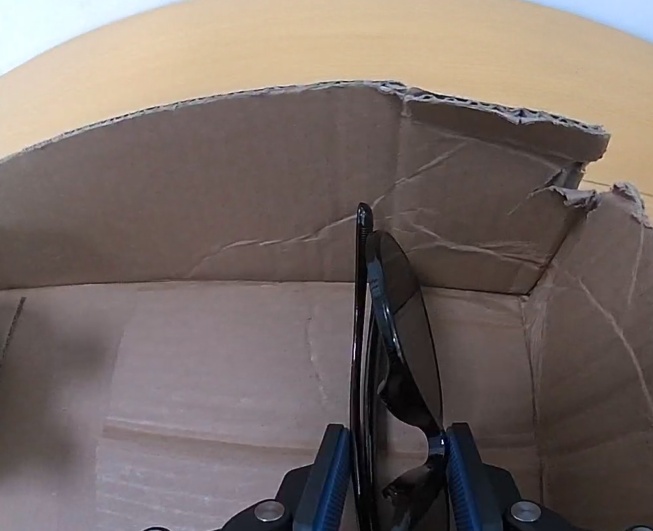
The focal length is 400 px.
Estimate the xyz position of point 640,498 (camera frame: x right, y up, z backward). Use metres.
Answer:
(0.080, -0.058, -0.065)

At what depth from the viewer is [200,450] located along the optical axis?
12.7cm

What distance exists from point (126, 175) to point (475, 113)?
11.4 cm

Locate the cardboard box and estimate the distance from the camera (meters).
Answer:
(242, 186), 0.129 meters

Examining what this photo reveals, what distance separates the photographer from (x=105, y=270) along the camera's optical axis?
0.167 m

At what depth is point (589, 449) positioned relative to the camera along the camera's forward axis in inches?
3.64

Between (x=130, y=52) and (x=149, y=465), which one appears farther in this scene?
(x=130, y=52)

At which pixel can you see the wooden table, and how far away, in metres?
(281, 37), 0.325 metres

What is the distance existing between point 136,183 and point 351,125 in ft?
0.255

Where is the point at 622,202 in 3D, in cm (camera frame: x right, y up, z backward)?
(8.6, 2.3, -9.4)

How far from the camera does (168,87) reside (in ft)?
0.955

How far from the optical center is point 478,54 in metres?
0.293

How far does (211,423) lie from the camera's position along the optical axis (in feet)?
0.435

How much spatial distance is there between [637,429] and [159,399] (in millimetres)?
162

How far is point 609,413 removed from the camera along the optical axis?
3.44 inches

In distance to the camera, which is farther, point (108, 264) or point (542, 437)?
point (108, 264)

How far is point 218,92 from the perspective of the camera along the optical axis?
277mm

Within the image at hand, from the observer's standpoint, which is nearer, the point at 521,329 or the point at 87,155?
the point at 87,155

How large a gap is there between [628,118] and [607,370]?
0.277m
